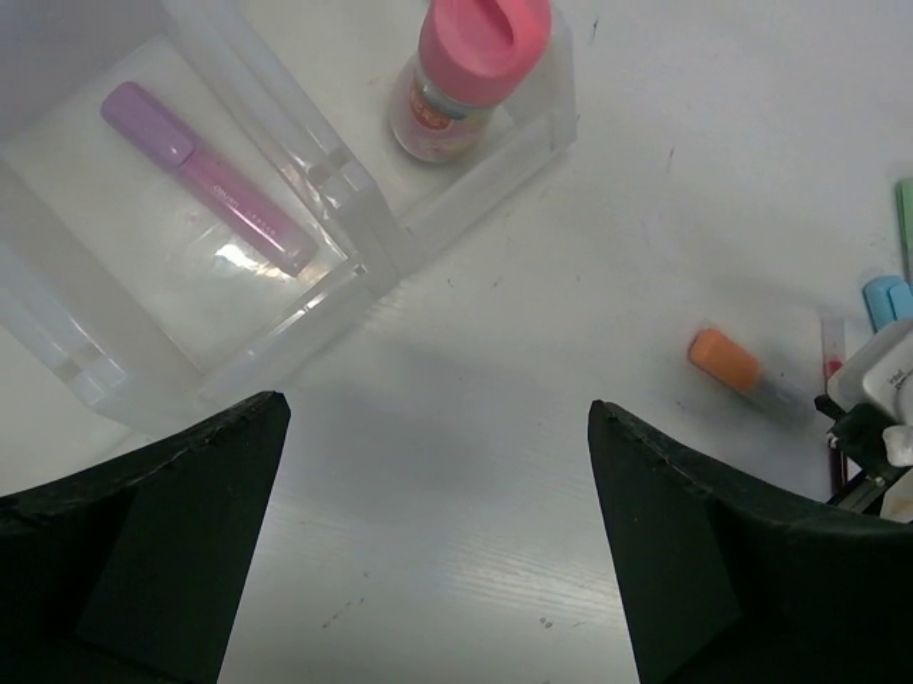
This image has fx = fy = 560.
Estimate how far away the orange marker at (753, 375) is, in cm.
34.2
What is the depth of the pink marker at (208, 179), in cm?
27.3
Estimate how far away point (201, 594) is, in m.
0.103
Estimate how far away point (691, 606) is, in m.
0.084
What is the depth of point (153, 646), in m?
0.088
